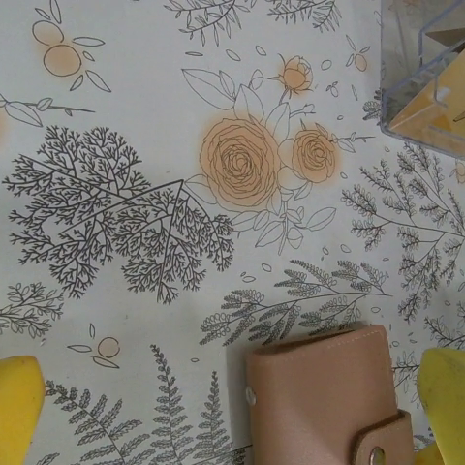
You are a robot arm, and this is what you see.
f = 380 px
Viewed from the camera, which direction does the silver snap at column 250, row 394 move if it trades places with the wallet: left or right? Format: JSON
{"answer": "right"}
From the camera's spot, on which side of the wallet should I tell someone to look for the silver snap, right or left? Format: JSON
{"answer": "left"}
